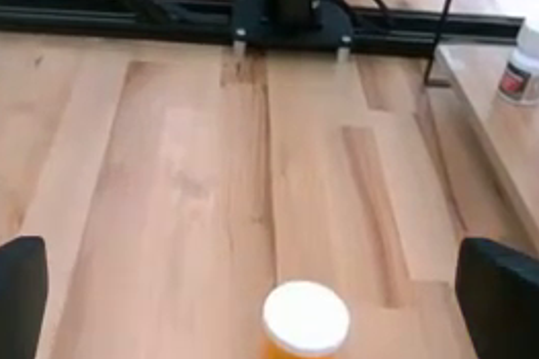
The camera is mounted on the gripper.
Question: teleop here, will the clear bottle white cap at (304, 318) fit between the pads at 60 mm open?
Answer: yes

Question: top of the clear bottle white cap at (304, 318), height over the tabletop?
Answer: 68 mm

